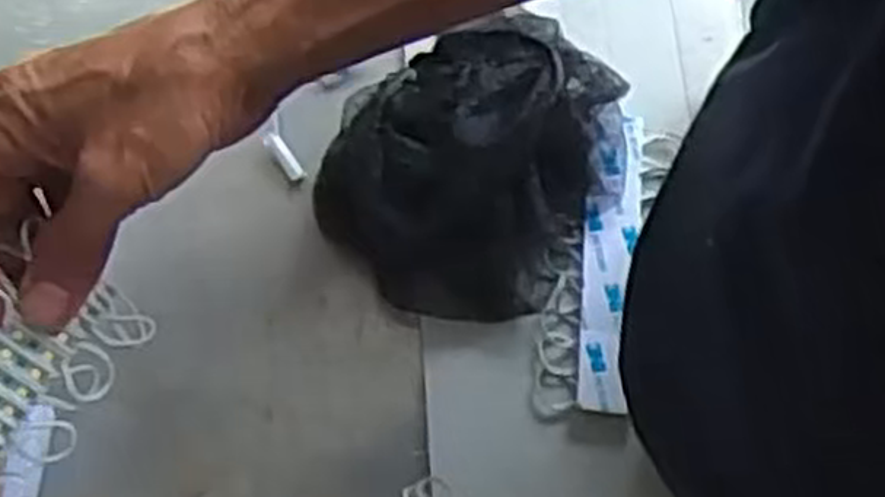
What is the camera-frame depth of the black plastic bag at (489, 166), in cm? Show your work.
Edge pixels: (531, 13), (399, 310)
True size across the line of sight ≈ 14.8 cm
Apparent size = sqrt((531 - 399)^2 + (310 - 13)^2) = 325 px
Focal length ≈ 1140 px
Depth = focal length * true size / apparent size = 1140 * 14.8 / 325 = 51.9 cm
